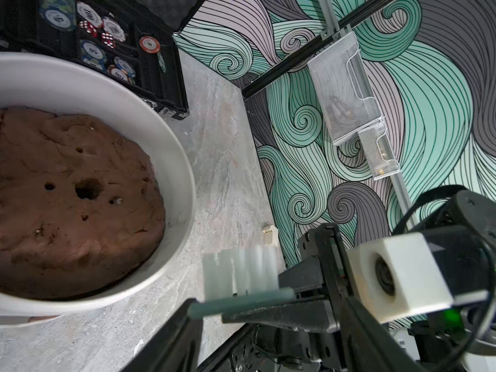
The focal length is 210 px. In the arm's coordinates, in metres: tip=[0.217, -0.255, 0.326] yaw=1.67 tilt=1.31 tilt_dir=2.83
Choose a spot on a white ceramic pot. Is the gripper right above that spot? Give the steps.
White ceramic pot: at (44, 83)
Where the gripper would land: (46, 332)
Offset right in the image ≈ -0.121 m
Offset up in the image ≈ 0.169 m
Image right, in the arm's axes = (cos(yaw), sin(yaw)) = (cos(1.67), sin(1.67)) = (-0.099, 0.995)
Image up, in the arm's axes = (-sin(yaw), cos(yaw)) = (-0.995, -0.099)
Move = offset right * image right + offset up * image up = -0.121 * (-0.099, 0.995) + 0.169 * (-0.995, -0.099) = (-0.156, -0.137) m
Target = tip + move = (0.217, -0.255) + (-0.156, -0.137) = (0.061, -0.392) m
Distance to move = sqrt((-0.156)^2 + (-0.137)^2) = 0.208 m
Lined up (within 0.02 m)? 0.208 >= 0.02, so no
